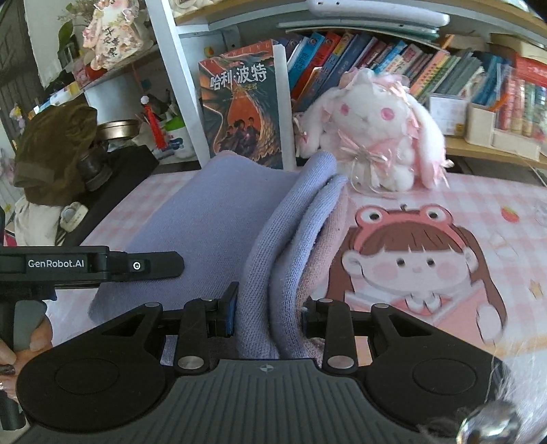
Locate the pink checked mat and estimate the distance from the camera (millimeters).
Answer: x=479, y=205, 278 mm
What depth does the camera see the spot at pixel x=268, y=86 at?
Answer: 348 mm
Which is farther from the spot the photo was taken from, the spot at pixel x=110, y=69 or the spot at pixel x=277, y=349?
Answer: the spot at pixel x=110, y=69
